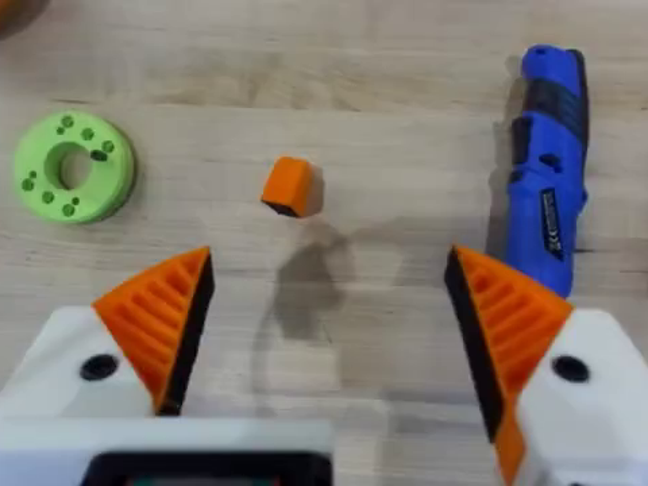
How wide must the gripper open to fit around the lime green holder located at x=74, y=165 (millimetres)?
94 mm
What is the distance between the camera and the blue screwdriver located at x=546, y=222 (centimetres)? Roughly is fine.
34 cm
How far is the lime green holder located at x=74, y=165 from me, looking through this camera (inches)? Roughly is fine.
16 in
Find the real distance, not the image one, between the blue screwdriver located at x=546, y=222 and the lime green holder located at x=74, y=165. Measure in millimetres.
363 mm
